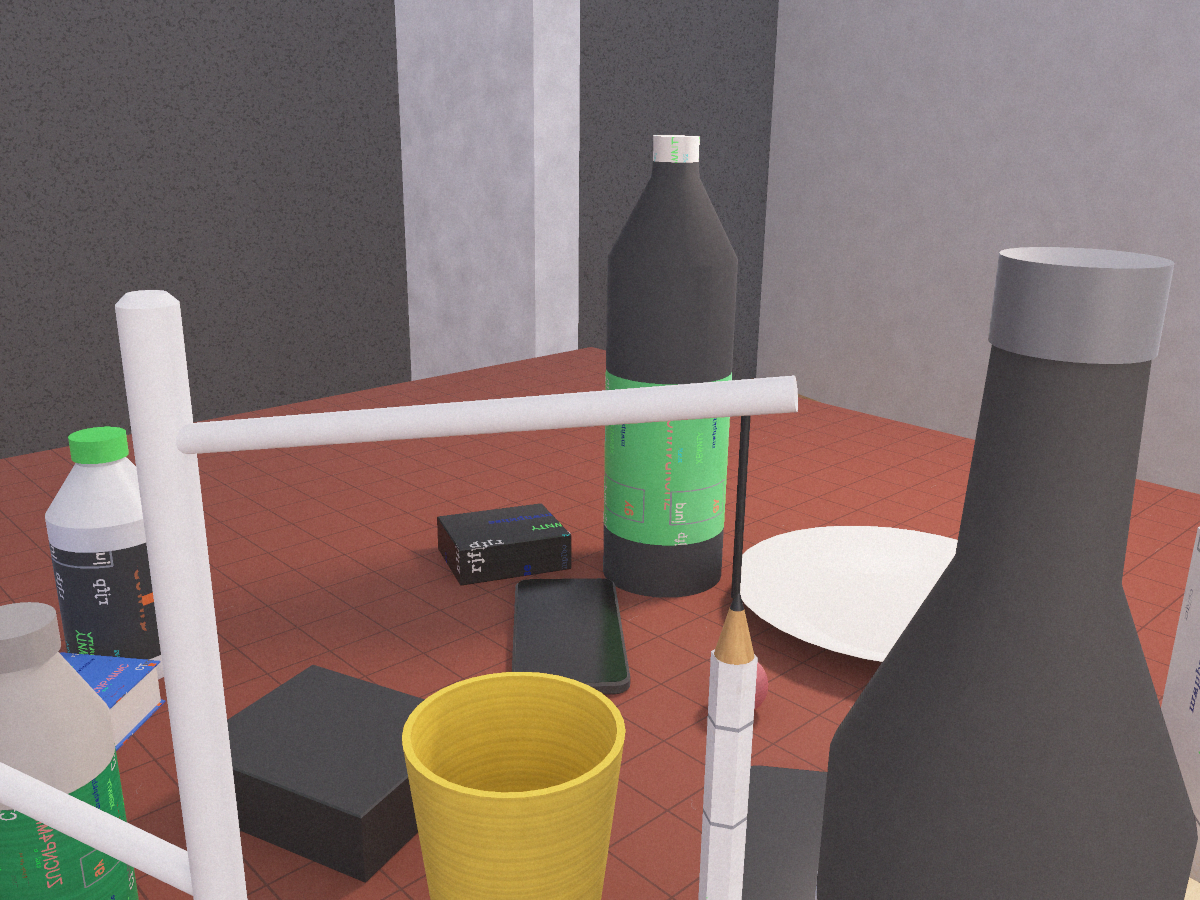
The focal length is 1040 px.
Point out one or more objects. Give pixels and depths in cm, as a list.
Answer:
- phone (571, 632): 66.6 cm

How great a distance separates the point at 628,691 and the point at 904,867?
414mm

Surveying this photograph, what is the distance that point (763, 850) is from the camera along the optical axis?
1.547 ft

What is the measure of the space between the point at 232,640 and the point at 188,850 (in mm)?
459

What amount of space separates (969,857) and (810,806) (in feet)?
1.04

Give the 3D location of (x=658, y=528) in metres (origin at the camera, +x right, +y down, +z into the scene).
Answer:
(0.040, 0.054, 0.718)

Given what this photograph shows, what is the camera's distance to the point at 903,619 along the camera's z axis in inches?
27.49

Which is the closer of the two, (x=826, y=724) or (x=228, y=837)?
(x=228, y=837)

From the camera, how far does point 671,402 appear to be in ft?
0.57

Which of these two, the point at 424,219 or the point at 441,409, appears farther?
the point at 424,219

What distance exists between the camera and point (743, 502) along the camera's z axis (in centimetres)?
17.9

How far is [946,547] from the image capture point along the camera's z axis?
777 millimetres

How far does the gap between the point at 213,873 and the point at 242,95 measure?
3473 mm

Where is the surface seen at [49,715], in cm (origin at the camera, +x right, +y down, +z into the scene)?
(-19.7, 9.5, 37.2)

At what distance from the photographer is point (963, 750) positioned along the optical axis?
203 mm

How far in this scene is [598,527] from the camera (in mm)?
857

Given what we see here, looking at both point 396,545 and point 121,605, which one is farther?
point 396,545

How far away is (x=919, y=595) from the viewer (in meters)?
0.73
